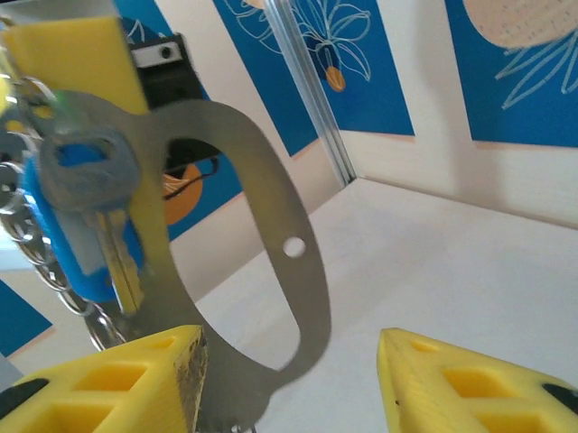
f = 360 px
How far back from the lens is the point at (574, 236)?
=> Around 51.3 cm
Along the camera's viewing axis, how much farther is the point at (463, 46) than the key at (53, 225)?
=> Around 42.0 cm
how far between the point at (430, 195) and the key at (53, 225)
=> Around 75.6 cm
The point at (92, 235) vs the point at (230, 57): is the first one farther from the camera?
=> No
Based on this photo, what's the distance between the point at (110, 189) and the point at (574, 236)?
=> Around 62.8 cm
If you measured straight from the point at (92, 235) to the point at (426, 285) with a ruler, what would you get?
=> Around 54.9 cm
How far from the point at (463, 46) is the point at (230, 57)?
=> Around 47.3 cm
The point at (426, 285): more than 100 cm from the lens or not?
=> No
